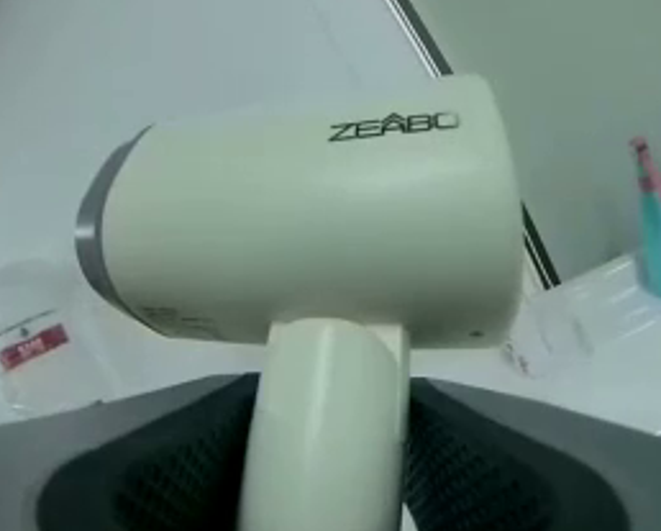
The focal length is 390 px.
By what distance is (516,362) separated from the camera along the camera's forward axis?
469 mm

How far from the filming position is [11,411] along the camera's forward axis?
90.8 centimetres

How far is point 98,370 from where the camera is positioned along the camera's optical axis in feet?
3.533

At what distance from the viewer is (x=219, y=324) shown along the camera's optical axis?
3.84 inches

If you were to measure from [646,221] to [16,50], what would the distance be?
164.7 cm

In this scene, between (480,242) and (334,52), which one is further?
(334,52)

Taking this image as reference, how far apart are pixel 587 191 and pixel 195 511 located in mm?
672

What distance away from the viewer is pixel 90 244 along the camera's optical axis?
0.098 meters

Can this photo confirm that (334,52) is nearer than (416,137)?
No

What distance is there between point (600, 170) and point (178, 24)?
0.817m

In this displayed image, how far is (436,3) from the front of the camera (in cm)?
55.4

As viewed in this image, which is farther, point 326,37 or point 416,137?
point 326,37

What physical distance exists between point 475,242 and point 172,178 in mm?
74

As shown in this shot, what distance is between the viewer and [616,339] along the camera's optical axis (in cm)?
39.4

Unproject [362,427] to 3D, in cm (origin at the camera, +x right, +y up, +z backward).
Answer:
(0.7, -3.6, -8.5)

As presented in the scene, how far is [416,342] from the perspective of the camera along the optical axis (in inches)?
3.74

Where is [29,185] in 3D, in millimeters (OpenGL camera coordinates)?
(-981, 223, -1061)

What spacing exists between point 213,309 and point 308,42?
1.870 feet

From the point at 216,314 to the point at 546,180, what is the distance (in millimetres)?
632

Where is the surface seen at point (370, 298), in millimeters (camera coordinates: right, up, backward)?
(8, -7, -83)

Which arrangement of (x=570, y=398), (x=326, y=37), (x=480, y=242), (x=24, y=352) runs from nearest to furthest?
(x=480, y=242) < (x=570, y=398) < (x=326, y=37) < (x=24, y=352)

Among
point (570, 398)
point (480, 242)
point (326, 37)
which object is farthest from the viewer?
point (326, 37)

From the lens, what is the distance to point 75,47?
0.797 meters
